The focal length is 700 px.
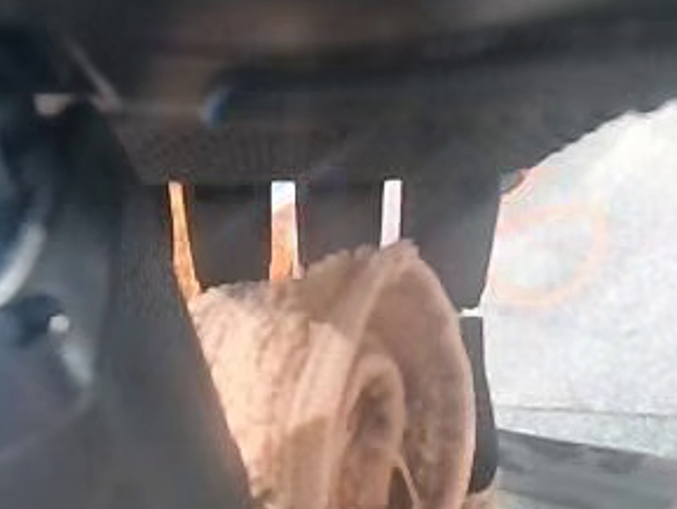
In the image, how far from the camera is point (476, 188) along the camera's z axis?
0.331ft

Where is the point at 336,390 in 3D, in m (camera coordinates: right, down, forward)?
(0.000, 0.015, 0.076)

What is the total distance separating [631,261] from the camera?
720 mm

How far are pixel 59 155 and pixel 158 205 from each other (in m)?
0.011

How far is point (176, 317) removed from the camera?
0.057 metres

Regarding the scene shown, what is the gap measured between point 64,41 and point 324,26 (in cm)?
1.8

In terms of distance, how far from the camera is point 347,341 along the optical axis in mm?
79

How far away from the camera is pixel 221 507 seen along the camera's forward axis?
0.193ft

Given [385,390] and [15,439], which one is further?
[385,390]

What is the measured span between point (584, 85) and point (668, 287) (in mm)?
668

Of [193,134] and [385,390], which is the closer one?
[193,134]

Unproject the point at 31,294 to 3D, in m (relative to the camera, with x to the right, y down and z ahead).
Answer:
(-0.020, 0.003, 0.045)

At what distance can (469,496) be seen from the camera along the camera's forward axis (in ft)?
0.318

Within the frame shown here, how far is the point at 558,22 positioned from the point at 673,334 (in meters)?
0.642

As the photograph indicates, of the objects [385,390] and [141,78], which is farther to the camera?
[385,390]

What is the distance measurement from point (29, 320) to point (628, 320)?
0.695m

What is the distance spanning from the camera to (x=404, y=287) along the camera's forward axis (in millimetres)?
87

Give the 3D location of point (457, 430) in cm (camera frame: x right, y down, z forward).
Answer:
(1.6, 2.3, 9.2)

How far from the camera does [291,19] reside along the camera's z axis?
51 millimetres

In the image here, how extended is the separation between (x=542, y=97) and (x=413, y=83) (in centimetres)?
1.1

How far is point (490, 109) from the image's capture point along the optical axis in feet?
0.204
